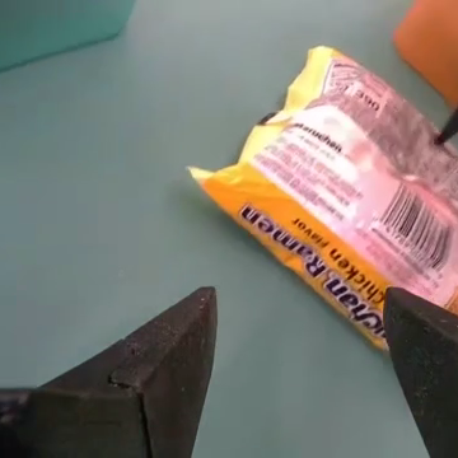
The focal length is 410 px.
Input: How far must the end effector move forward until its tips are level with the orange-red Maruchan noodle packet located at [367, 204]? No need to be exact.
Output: About 5 cm along the axis.
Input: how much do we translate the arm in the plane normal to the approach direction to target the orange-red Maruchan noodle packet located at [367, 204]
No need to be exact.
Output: I'd say 3 cm right and 1 cm up.
